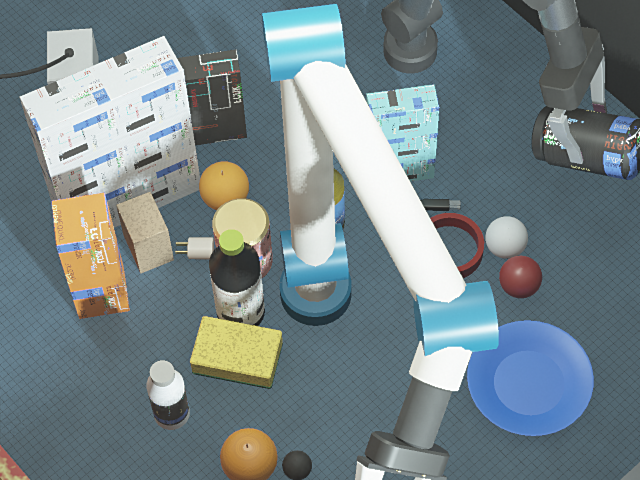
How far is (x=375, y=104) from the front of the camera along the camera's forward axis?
90.40 inches

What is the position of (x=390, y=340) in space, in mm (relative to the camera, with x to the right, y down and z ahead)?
(93, 132, 2336)

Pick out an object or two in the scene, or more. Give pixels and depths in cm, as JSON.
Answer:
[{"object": "plate", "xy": [531, 379], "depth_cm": 230.1}, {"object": "jar", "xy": [595, 142], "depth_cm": 225.5}]

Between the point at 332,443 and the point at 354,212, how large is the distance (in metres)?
0.340

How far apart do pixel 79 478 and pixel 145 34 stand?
68.5 cm

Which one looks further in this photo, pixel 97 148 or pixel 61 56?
pixel 61 56

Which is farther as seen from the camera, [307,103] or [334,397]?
[334,397]

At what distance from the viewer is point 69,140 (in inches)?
86.66

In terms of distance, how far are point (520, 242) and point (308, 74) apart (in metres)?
0.606

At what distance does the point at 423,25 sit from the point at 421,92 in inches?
7.17

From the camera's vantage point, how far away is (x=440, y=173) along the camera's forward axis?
245.6cm

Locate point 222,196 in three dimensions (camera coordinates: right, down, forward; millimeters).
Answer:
(-131, -58, 2386)

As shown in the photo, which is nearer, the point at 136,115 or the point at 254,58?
the point at 136,115

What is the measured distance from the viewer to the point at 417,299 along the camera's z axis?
6.117 ft

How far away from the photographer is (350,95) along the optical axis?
184.6 centimetres

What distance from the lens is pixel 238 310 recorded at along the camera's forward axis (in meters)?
2.285

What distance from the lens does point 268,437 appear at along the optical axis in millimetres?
2221

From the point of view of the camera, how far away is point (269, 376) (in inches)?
89.57
